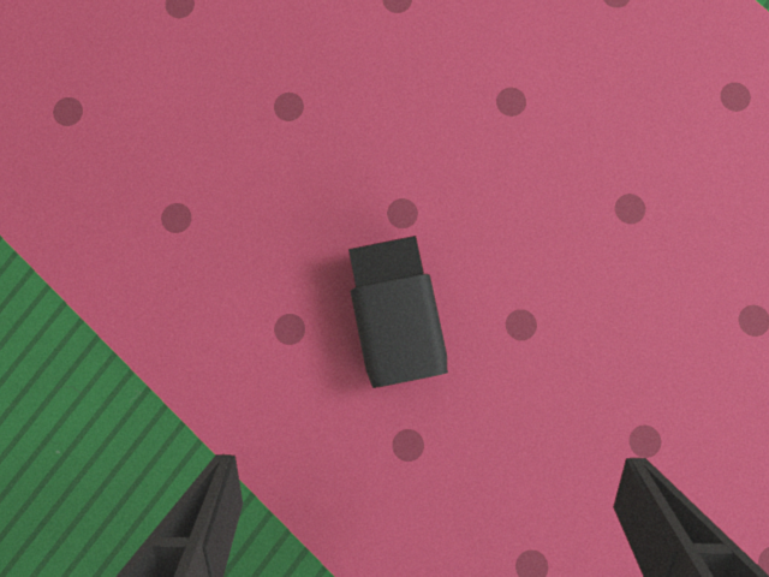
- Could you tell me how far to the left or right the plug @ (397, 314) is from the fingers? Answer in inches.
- left 0.2 in
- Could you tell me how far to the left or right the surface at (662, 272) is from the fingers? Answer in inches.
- right 3.5 in
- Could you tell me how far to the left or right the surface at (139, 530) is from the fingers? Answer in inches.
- left 3.7 in
